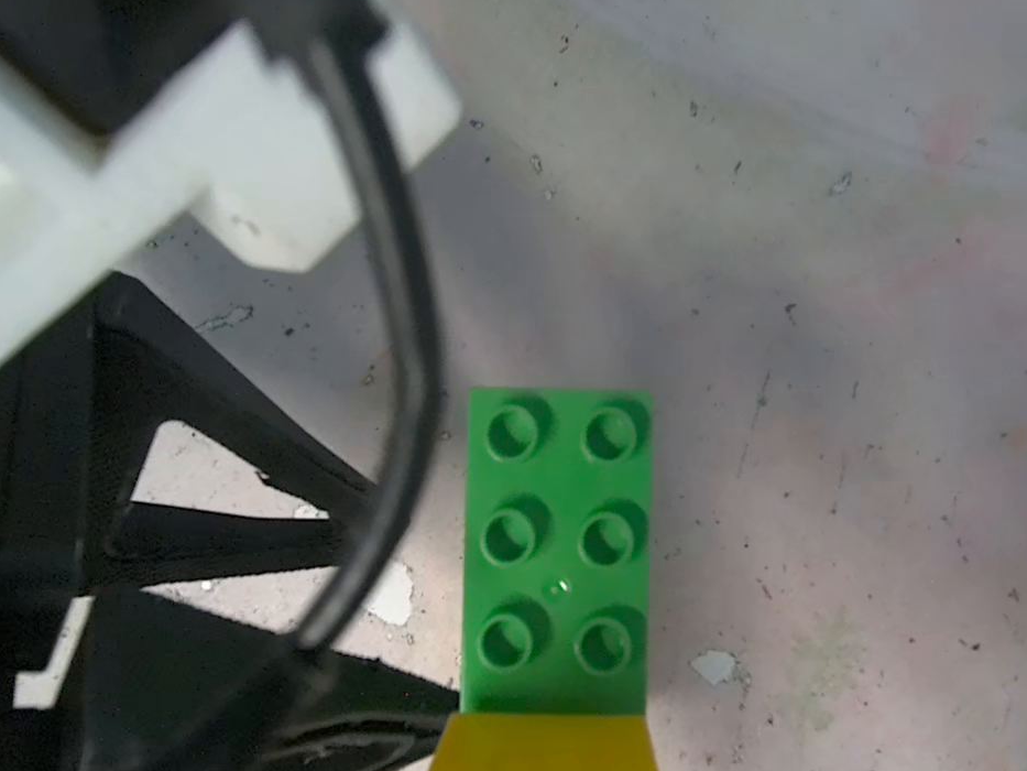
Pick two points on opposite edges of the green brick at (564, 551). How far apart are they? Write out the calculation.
Actual size ~ 2.9 cm
Opposite edges: (466, 549), (649, 554)
Size in pixels = sqrt((649 - 466)**2 + (554 - 549)**2) = 183 px
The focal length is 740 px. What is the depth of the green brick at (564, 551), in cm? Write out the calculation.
Distance = focal length * actual size / size in pixels = 740 * 2.9 / 183 = 11.7 cm
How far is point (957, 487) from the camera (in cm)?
21.8
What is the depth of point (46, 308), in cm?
6.5
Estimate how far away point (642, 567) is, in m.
0.117
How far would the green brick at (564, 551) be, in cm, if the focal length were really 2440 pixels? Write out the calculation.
Distance = focal length * actual size / size in pixels = 2440 * 2.9 / 183 = 38.7 cm
